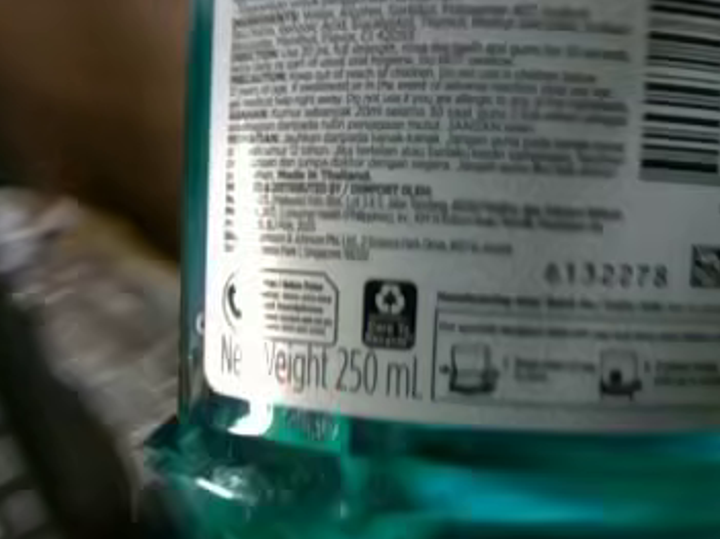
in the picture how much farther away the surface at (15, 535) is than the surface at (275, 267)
32.8 centimeters
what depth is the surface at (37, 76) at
25.7 centimeters
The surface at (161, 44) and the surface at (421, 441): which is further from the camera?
the surface at (161, 44)
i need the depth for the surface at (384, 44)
6.4 centimeters
